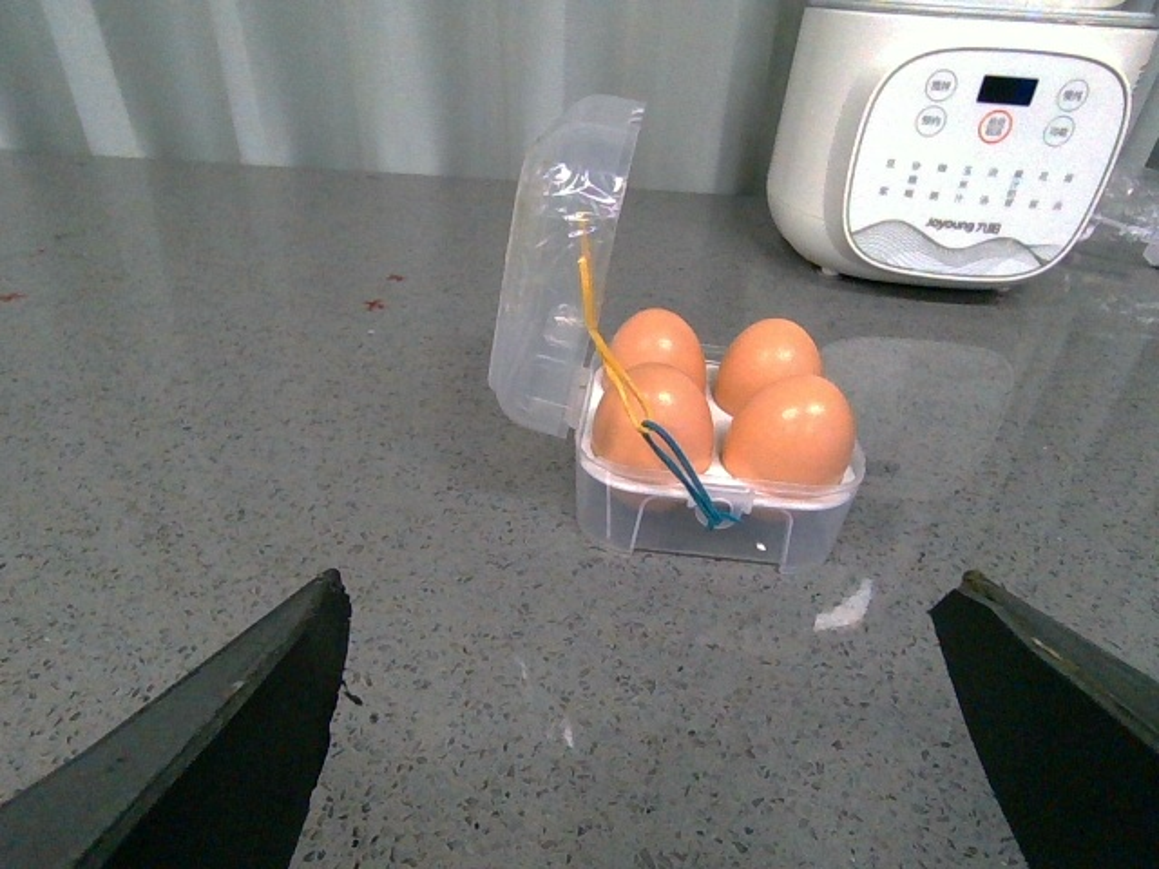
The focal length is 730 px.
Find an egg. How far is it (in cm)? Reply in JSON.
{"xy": [774, 352], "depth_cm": 26.9}
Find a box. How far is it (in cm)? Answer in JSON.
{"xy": [573, 180], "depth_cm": 19.3}
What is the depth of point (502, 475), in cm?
28.9
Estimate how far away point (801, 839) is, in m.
0.17
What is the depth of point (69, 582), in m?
0.23
